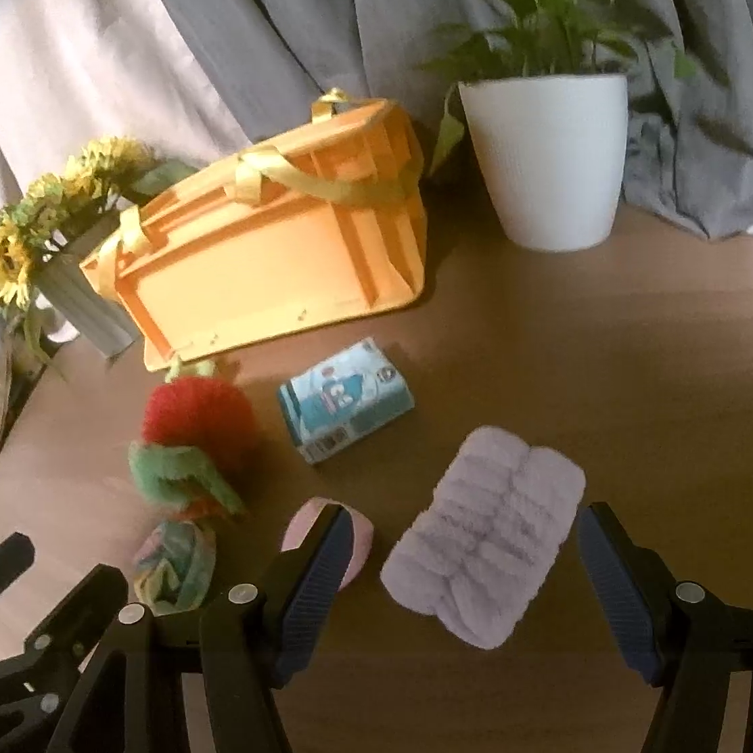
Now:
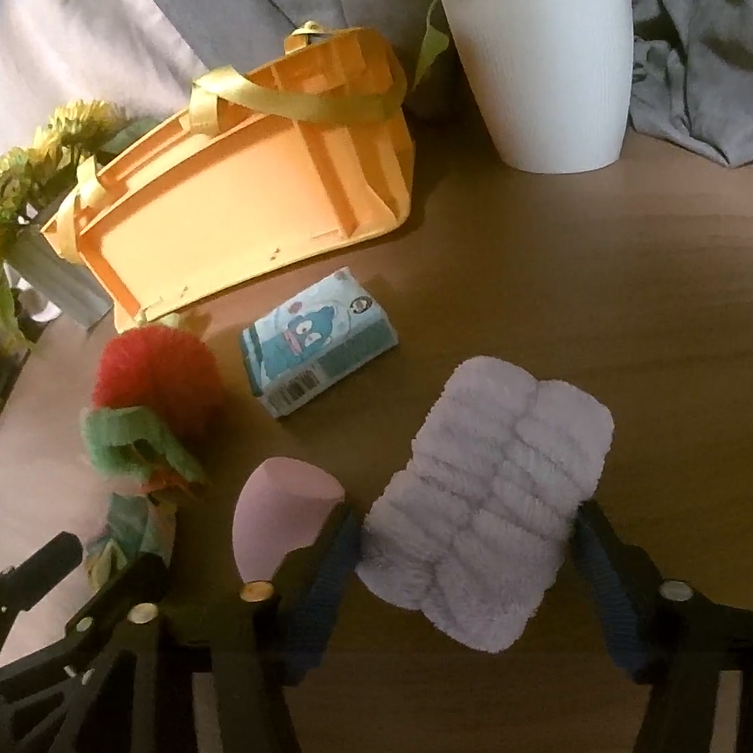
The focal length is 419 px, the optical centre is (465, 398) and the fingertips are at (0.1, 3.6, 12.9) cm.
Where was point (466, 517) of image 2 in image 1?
[473, 546]
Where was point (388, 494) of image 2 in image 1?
[415, 527]
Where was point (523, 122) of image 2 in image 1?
[526, 204]
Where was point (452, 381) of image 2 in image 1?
[464, 445]
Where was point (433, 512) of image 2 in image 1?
[449, 541]
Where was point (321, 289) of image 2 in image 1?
[351, 357]
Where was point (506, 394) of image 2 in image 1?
[505, 456]
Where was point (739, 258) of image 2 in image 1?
[715, 329]
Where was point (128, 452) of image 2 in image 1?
[176, 485]
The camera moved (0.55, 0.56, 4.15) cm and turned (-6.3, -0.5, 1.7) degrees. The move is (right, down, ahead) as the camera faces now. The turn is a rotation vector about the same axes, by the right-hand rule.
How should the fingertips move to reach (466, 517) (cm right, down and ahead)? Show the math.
Match in image 1: (473, 546)
Lens distortion: too large to triangulate
Depth by eye ≈ 10.9 cm
Right of the camera = (x - centre x) × depth / focal length = (466 - 465) × 10.9 / 419 = 0.0 cm
Down from the camera = (y - centre y) × depth / focal length = (517 - 398) × 10.9 / 419 = 3.1 cm
From the fingertips = (right, down, depth) - fingertips = (0.0, 3.1, 10.9) - (0.1, 3.6, 12.9) = (-0.1, -0.5, -2.0) cm
Would the fingertips close on that exact spot? yes
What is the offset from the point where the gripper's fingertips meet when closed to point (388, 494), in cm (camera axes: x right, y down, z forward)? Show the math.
Match in image 1: (415, 527)
Lens distortion: small
With the camera's turn undone = (415, 527) rotated by (6.3, 0.5, -1.7) degrees = (423, 479)
Shift in x = 423 - 388 = 35 px
Pixels from centre = 423 - 465 = -42 px
Depth = (focal length × move right - pixels from centre × move ahead) / shift = (419 × 0.55 - (-42) × 4.15) / 35 = (230.45 - (-174.3)) / 35 = 404.75 / 35 = 11.6 cm
Right of the camera = (x - centre x) × depth / focal length = (388 - 465) × 11.6 / 419 = -2.1 cm
Down from the camera = (y - centre y) × depth / focal length = (494 - 398) × 11.6 / 419 = 2.7 cm
From the fingertips = (right, down, depth) - fingertips = (-2.1, 2.7, 11.6) - (0.1, 3.6, 12.9) = (-2.2, -0.9, -1.3) cm
Would the fingertips close on that exact spot? maybe
